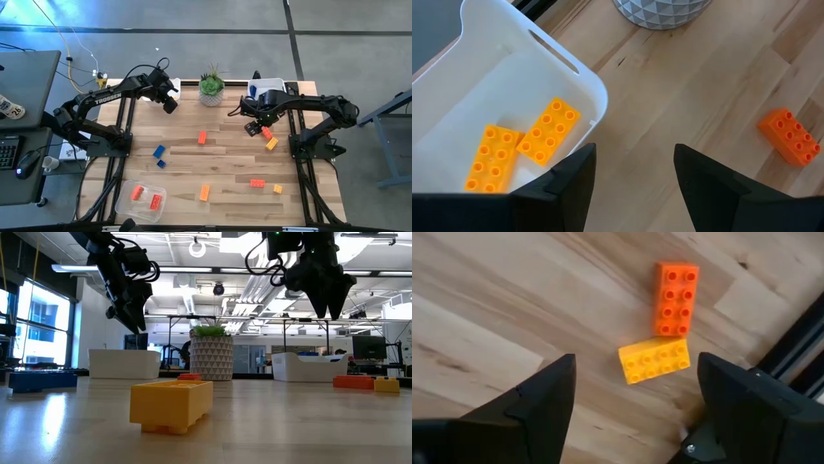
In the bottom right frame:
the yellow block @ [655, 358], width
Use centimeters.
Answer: The yellow block @ [655, 358]: about 3.6 cm.
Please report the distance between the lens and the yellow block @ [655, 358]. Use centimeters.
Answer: Roughly 24.8 cm from the viewpoint.
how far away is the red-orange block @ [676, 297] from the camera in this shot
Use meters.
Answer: Around 0.229 m.
